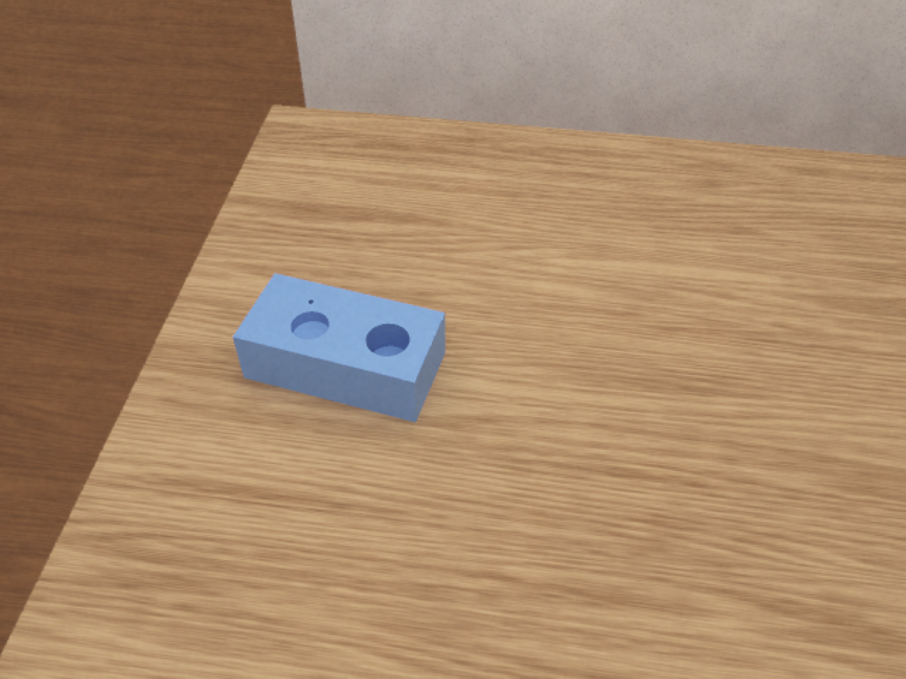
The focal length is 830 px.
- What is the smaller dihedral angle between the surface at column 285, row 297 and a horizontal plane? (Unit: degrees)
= 0
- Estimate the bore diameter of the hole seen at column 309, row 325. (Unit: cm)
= 2.9
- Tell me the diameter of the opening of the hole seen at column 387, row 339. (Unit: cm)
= 3.3
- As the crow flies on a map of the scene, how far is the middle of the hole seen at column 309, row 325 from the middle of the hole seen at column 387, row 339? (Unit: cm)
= 6.2
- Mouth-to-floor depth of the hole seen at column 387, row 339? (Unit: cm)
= 2.6
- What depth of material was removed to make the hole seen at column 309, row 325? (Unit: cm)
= 1.1
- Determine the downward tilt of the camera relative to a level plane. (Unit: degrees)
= 48
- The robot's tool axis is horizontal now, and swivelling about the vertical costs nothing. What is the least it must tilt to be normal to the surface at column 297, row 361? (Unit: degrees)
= 1
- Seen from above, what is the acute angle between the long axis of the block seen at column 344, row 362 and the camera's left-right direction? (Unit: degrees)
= 17
